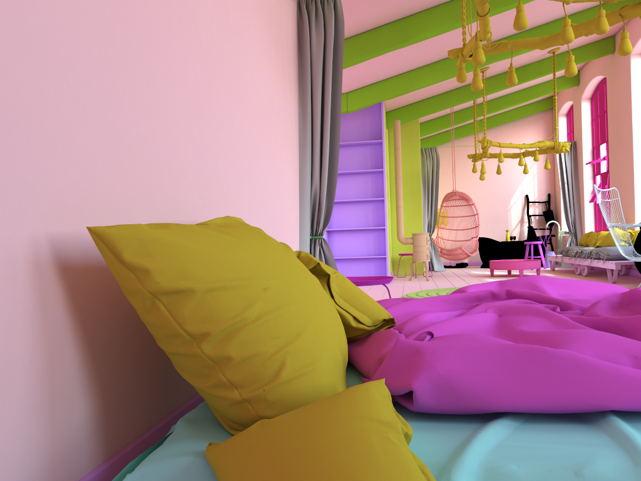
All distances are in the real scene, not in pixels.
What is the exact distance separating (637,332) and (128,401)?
1.59 m

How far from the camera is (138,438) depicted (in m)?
1.74

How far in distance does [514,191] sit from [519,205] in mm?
347

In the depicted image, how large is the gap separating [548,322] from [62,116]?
65.0 inches

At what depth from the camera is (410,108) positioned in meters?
10.1

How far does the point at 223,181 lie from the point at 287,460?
5.87 feet

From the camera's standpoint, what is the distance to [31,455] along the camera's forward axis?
1256mm

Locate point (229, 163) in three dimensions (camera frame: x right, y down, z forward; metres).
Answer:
(-0.45, -0.41, 2.73)

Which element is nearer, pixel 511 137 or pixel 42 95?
pixel 42 95

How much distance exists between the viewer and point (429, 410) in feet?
4.71

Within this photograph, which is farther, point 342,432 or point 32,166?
point 32,166

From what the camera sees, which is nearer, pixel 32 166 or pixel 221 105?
pixel 32 166

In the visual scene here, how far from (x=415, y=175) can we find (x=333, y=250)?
2811 mm

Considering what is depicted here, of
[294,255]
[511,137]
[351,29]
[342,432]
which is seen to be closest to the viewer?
[342,432]

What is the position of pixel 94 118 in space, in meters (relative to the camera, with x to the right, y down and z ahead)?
(-0.63, -0.36, 1.56)

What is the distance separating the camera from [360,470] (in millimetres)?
984

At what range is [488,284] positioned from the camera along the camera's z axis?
2.79 metres

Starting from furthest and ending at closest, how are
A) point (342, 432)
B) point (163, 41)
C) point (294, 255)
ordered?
point (163, 41) → point (294, 255) → point (342, 432)

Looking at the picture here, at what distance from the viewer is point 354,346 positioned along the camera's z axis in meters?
2.17

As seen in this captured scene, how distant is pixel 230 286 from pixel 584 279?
27.9 feet

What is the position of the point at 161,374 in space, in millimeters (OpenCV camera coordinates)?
(-549, 442, 1920)

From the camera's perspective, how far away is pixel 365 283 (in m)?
3.50

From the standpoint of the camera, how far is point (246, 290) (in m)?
1.42
